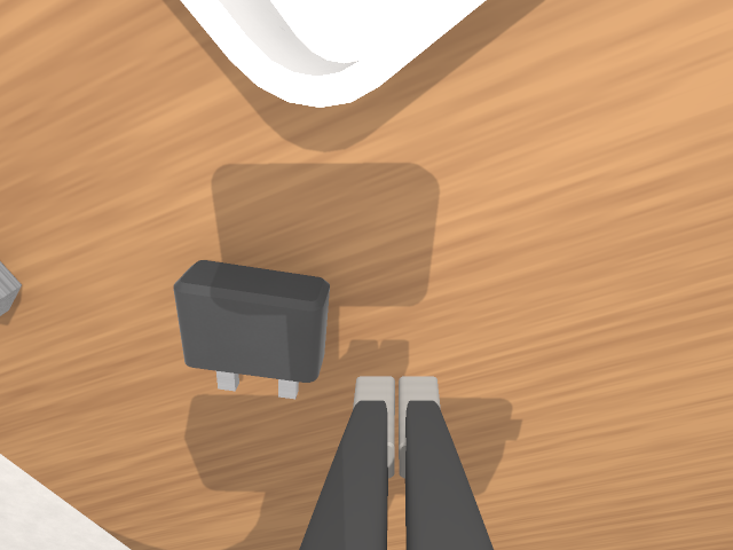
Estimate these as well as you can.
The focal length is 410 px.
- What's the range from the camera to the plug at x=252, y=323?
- ~12.8 cm
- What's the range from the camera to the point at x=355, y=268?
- ~13.5 cm
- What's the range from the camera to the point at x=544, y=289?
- ~13.2 cm
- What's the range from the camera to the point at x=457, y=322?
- ~14.2 cm
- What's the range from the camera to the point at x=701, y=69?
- ~9.5 cm
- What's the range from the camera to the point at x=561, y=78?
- ~10.0 cm
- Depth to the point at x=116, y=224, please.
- ~13.6 cm
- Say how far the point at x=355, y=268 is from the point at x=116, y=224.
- ~7.6 cm
